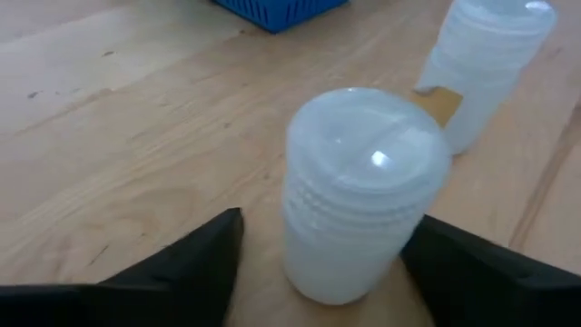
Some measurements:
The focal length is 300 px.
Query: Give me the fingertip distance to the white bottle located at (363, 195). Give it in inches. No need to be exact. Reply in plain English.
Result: From the end effector fingertips to the white bottle located at (363, 195) it is 2 in.
